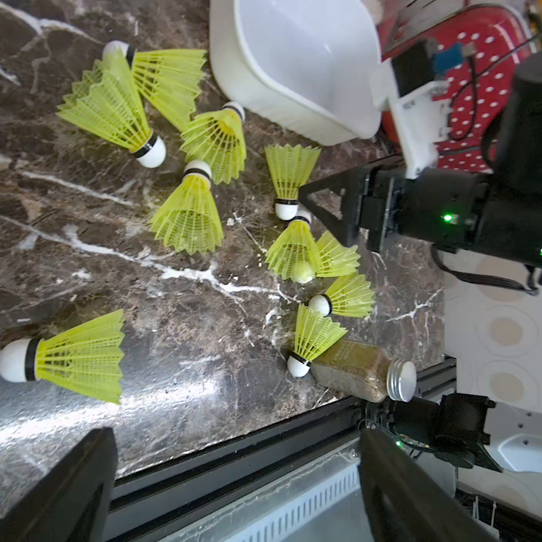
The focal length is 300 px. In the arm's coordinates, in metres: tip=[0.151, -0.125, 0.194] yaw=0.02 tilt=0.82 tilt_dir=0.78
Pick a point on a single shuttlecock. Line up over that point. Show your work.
Single shuttlecock: at (77, 357)
Going straight down, the gripper lands at: (112, 363)
Offset right in the image: about -0.018 m
Offset up in the image: about 0.003 m
Image right, in the arm's axes = (cos(yaw), sin(yaw)) = (cos(0.02), sin(0.02)) = (1.000, 0.020)
Image up, in the arm's axes = (-sin(yaw), cos(yaw)) = (-0.020, 1.000)
Move = offset right * image right + offset up * image up = -0.018 * (1.000, 0.020) + 0.003 * (-0.020, 1.000) = (-0.018, 0.003) m
Goal = tip + move = (0.151, -0.125) + (-0.018, 0.003) = (0.133, -0.122) m
Distance to move = sqrt((-0.018)^2 + 0.003^2) = 0.018 m
Lined up to begin with (within 0.02 m)? 0.018 < 0.02, so yes
